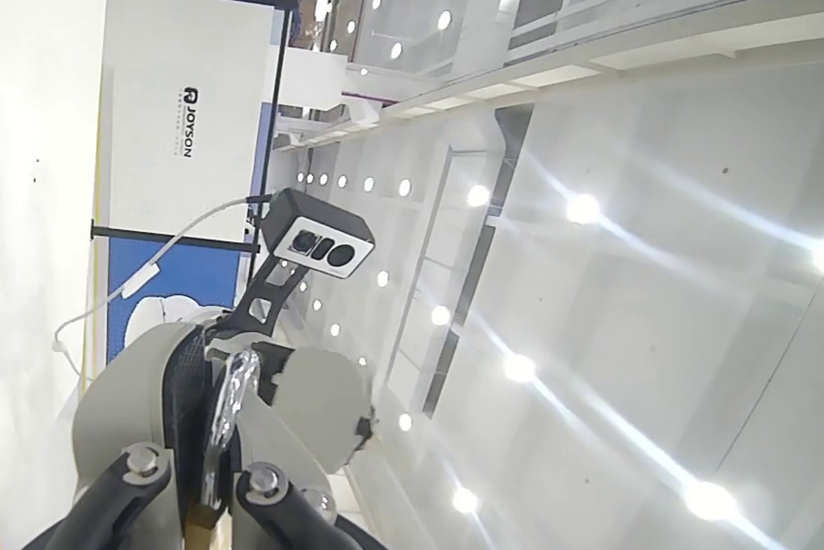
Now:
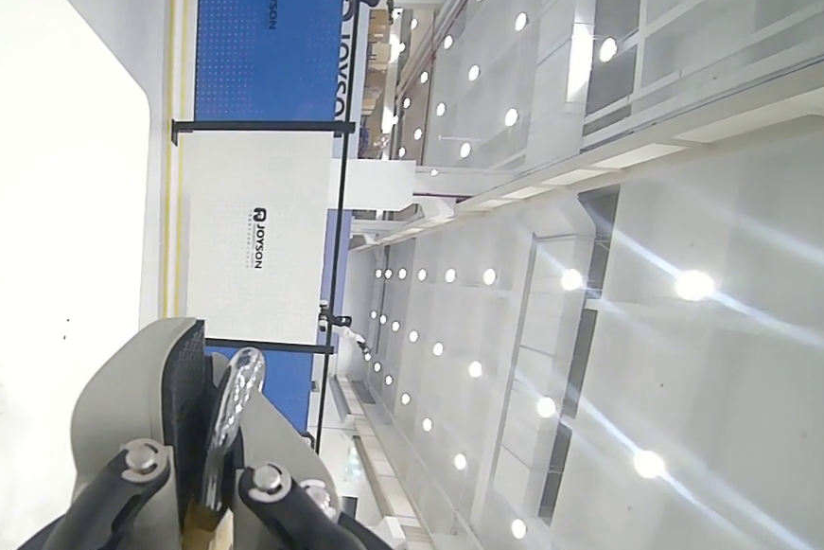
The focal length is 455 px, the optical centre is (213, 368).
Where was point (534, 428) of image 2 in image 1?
[427, 334]
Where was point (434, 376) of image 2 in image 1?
[345, 284]
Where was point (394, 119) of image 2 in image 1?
[329, 7]
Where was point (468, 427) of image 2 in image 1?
[371, 332]
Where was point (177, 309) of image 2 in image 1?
[99, 192]
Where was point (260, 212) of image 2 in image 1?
[191, 93]
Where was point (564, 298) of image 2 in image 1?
[468, 214]
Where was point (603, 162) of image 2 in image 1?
[522, 79]
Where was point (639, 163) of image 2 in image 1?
[556, 83]
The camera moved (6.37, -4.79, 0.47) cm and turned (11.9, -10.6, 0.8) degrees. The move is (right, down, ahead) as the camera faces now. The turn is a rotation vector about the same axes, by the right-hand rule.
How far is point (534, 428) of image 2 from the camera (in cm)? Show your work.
Same point in image 1: (427, 334)
Lens distortion: too large to triangulate
Estimated depth ≈ 741.4 cm
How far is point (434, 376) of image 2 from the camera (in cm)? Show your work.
Same point in image 1: (345, 284)
Lens distortion: small
Corrected for the turn = (345, 284) rotated by (-11.9, 10.6, -0.8) degrees = (439, 375)
Parallax in x = 439 - 434 = 5 px, too small to triangulate
Estimated depth ≈ 919.7 cm
